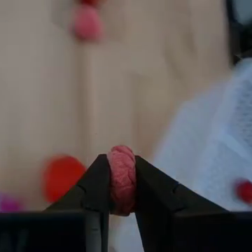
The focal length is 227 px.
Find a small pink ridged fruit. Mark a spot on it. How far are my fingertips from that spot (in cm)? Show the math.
Where the fingertips would meet: pixel (119, 167), depth ~ 11.0 cm
Small pink ridged fruit: pixel (122, 160), depth ~ 9.3 cm
Ahead = object depth - fingertip depth = 9.3 - 11.0 = -1.7 cm
Right of the fingertips ~ 0.0 cm
Down from the fingertips ~ -0.6 cm
Distance = sqrt(ahead**2 + right**2 + down**2) = sqrt((-1.7)**2 + 0.0**2 + (-0.6)**2) = 1.8 cm
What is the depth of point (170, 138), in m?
0.240
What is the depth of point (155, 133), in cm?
24.3
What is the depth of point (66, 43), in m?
0.225
